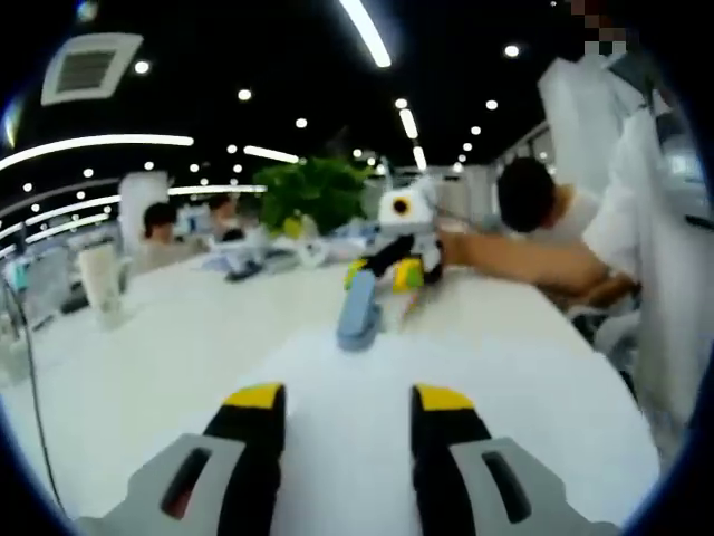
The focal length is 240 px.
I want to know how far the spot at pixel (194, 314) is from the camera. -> roughly 28.8 centimeters
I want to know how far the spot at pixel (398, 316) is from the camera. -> roughly 25.2 centimeters
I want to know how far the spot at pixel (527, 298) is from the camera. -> roughly 25.7 centimeters
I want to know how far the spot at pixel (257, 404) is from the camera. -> roughly 8.5 centimeters
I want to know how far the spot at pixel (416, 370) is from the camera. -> roughly 16.3 centimeters
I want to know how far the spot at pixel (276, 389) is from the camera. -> roughly 10.0 centimeters
